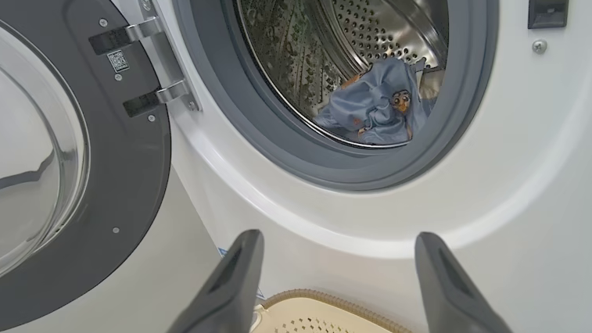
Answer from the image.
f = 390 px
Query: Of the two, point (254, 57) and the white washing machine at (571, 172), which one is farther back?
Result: Farther: point (254, 57)
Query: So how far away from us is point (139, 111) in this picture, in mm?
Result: Depth: 448 millimeters.
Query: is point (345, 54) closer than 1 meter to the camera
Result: Yes.
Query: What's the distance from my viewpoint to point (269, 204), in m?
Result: I'd estimate 0.492 meters.
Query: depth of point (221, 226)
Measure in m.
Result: 0.597 meters, roughly.
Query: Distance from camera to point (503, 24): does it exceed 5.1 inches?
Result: Yes.
